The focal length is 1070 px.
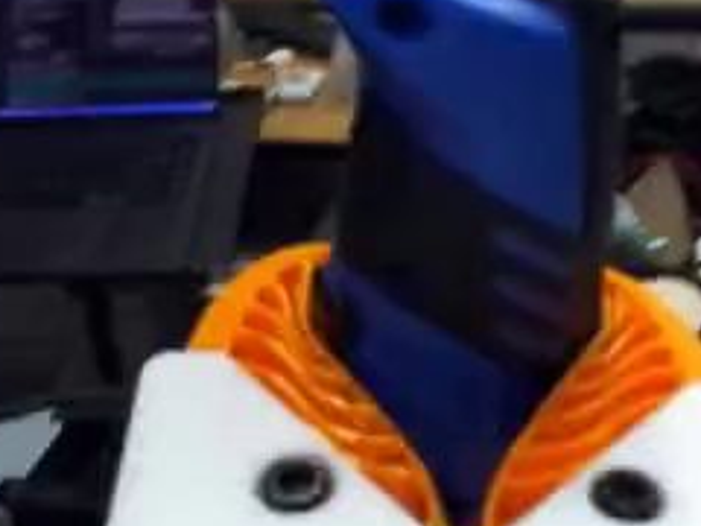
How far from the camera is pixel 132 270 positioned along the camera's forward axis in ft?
3.295

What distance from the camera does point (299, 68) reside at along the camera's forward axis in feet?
5.470

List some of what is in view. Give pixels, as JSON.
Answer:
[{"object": "screwdriver", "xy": [468, 232]}]

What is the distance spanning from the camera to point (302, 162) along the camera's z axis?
145.5 centimetres

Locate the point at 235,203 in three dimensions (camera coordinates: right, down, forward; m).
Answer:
(-0.112, -0.060, 1.063)

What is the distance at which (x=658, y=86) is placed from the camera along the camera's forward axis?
2787 mm

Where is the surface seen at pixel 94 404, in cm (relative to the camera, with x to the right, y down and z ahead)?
(-10.3, 5.7, 45.2)

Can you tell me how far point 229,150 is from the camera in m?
1.115

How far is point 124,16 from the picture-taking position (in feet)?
3.791

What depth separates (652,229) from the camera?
1.105 meters

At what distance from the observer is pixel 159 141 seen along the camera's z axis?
1.127 m
